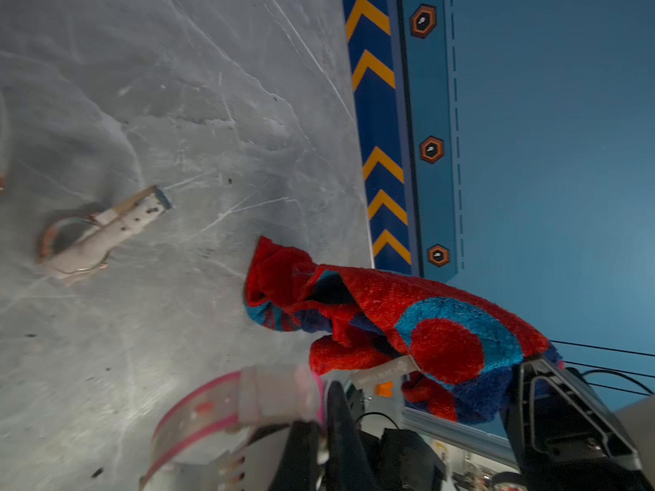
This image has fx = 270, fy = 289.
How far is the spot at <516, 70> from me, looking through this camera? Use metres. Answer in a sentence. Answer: The spot at <516, 70> has a depth from the camera of 0.42 metres.
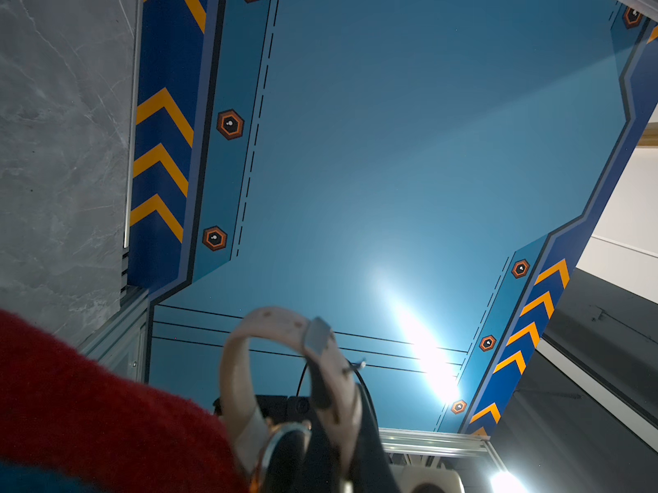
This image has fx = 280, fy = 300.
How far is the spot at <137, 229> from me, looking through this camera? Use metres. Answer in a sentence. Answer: The spot at <137, 229> has a depth from the camera of 0.53 metres.
